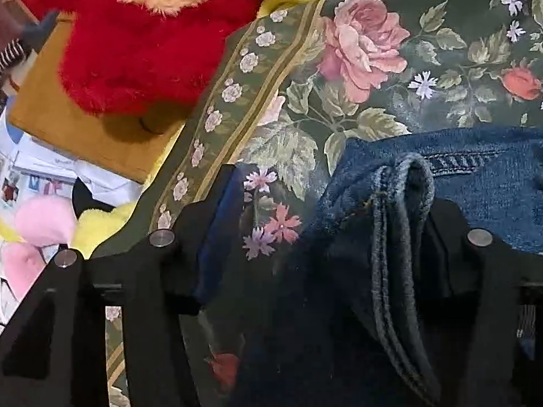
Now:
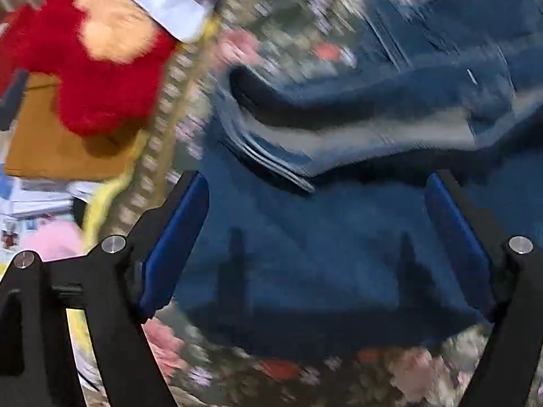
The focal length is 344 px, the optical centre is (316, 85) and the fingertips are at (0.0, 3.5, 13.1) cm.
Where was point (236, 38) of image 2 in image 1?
[365, 17]
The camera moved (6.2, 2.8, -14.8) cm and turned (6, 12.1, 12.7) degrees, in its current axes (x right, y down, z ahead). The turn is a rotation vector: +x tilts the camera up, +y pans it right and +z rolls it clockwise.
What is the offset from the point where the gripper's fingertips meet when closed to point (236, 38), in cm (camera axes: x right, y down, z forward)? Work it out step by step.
Match in image 1: (365, 17)
Lens distortion: too large to triangulate
Depth by eye ≈ 33.7 cm
Right of the camera ≈ -8.1 cm
Down from the camera ≈ -4.7 cm
From the fingertips = (right, down, depth) − fingertips = (-8.1, -4.7, 33.7) − (0.0, 3.5, 13.1) = (-8.1, -8.2, 20.6) cm
Between the fingers? no
